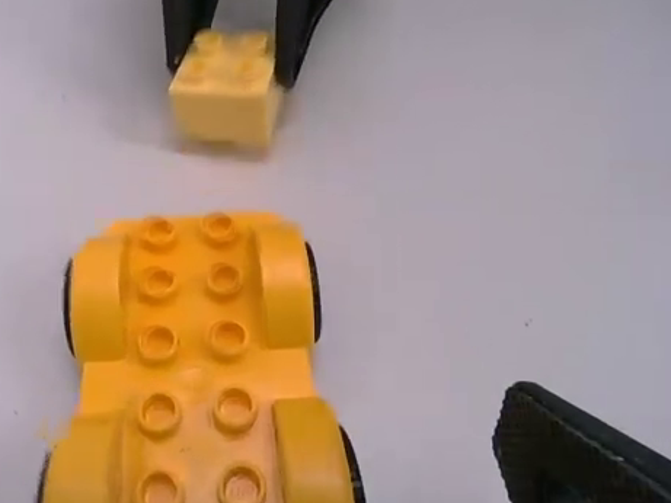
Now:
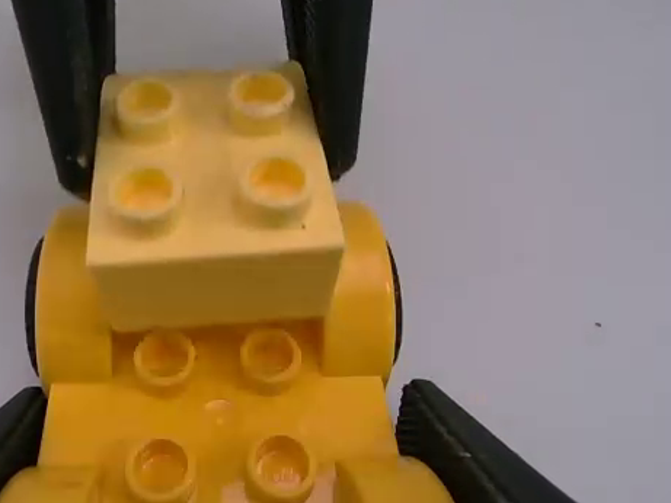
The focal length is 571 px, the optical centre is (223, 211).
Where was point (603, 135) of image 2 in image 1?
[566, 176]
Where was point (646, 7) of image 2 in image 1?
[625, 56]
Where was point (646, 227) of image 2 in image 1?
[590, 255]
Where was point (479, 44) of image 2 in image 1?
[470, 93]
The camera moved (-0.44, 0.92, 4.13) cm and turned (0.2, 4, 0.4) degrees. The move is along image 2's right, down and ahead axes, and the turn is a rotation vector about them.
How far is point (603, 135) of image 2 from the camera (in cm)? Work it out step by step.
In image 1: (566, 176)
Lens distortion: small
Without the rotation = (566, 176) rotated by (-0.2, -4, -0.4) degrees = (514, 177)
Disparity in x = 514 - 603 = -89 px
Pixels from centre = 514 - 223 = 291 px
Depth = (focal length * move right - pixels from centre * move ahead) / disparity = (571 * (-0.44) - 291 * 4.13) / (-89) = (-251.24 - 1201.83) / (-89) = -1453.07 / (-89) = 16.3 cm
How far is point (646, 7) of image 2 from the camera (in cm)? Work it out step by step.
In image 1: (625, 56)
Lens distortion: small
Without the rotation = (625, 56) rotated by (-0.2, -4, -0.4) degrees = (567, 62)
Disparity in x = 567 - 646 = -79 px
Pixels from centre = 567 - 223 = 344 px
Depth = (focal length * move right - pixels from centre * move ahead) / disparity = (571 * (-0.44) - 344 * 4.13) / (-79) = (-251.24 - 1420.72) / (-79) = -1671.96 / (-79) = 21.2 cm
